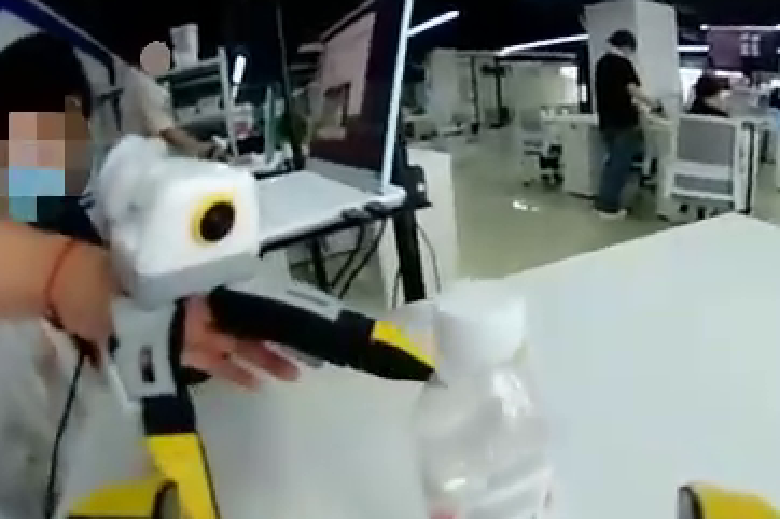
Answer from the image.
- If some code reports x(the monitor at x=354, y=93) > x(the bottle at x=479, y=421) for this photo, which way across the image, right or left, does its x-axis run? Format: JSON
- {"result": "left"}
- Which way would a fan aimed from the monitor at the cap at x=479, y=317 push the air, right or left as seen by the camera? Format: JSON
- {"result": "right"}
- Sorting objects by depth in ascending order, with depth measured from the camera, which comes first, the bottle at x=479, y=421 or the monitor? Format: JSON
- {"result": "the bottle"}
- If a cord tied at the lens exactly reached the monitor, would it be too short for the bottle at x=479, y=421? Format: JSON
- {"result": "no"}
